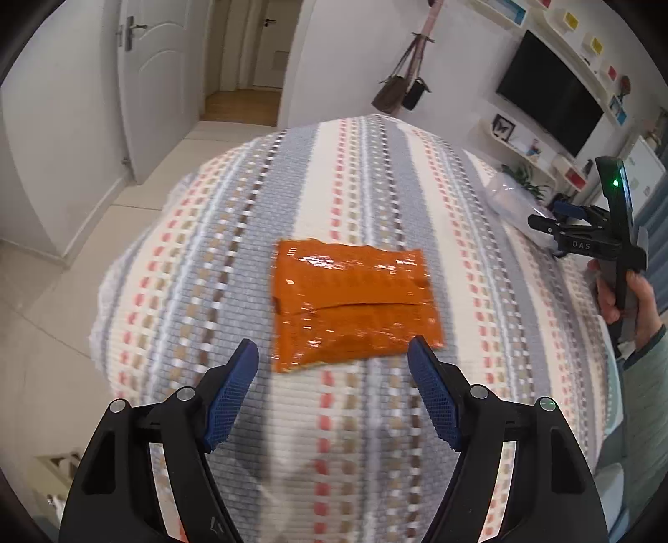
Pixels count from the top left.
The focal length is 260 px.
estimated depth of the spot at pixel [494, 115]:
4.3 feet
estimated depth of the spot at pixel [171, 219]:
0.6 feet
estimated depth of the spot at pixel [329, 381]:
0.5 feet
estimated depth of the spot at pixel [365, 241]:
0.7 feet
